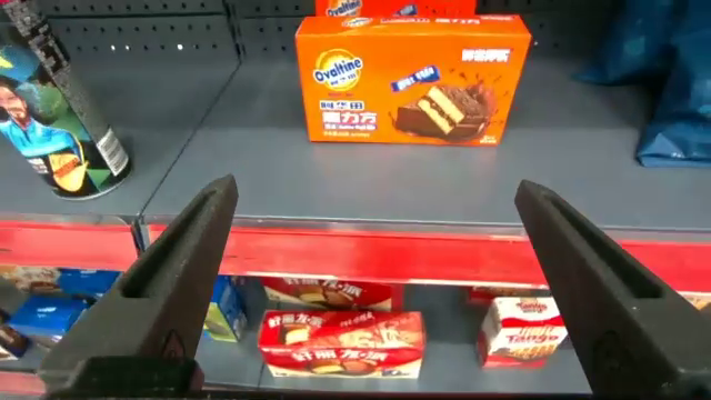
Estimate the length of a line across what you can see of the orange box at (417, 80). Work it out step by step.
Physical size ≈ 18.9 cm
Edge pixels: (301, 80), (518, 80)
Size in the image = 518 - 301 = 217 px
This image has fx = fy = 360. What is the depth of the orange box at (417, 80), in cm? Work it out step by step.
Depth = focal length * physical size / size in the image = 360 * 18.9 / 217 = 31.4 cm
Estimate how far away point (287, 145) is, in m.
0.366
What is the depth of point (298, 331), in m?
0.559
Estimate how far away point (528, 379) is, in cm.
60.2
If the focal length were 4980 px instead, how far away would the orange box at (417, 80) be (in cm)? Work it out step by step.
Depth = focal length * physical size / size in the image = 4980 * 18.9 / 217 = 433.7 cm
